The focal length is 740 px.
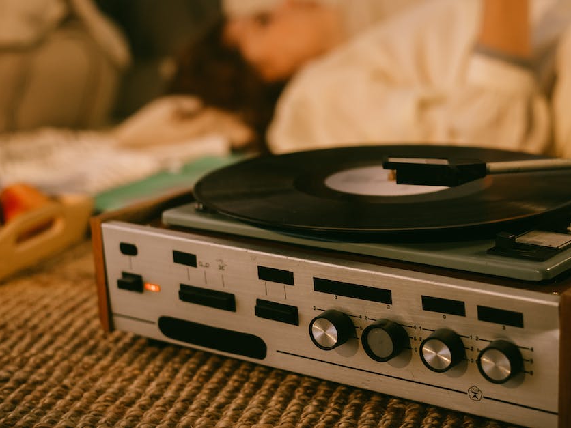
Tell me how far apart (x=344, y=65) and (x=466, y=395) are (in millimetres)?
1090

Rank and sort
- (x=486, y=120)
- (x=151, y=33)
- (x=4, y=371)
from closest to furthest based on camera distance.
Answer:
(x=4, y=371)
(x=486, y=120)
(x=151, y=33)

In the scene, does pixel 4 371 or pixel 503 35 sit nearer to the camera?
pixel 4 371

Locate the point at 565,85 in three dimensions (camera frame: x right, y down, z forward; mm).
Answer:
(471, -216, 1225)

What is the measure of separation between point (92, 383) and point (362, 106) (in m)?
0.86

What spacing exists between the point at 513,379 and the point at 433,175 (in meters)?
0.17

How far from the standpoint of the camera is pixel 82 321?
36.4 inches

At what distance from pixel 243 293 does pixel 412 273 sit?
17 cm

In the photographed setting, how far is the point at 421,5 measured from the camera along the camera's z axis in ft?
5.49

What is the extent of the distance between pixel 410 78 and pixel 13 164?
0.89m

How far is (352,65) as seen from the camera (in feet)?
5.11

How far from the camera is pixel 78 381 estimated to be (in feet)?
2.51

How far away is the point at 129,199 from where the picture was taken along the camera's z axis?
1.32m

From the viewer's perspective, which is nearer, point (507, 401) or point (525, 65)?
point (507, 401)

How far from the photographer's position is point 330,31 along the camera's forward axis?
5.97 ft

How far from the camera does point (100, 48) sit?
211cm

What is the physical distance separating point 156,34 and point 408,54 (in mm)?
901

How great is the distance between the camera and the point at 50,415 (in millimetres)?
696

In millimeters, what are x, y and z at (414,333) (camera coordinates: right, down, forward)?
(104, 96, 594)

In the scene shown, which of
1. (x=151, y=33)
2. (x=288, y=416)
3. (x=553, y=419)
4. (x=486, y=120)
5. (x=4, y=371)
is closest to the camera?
(x=553, y=419)

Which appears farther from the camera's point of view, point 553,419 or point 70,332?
point 70,332

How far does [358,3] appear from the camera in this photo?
6.02 feet

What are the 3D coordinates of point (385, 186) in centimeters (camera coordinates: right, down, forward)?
(10, -3, 74)
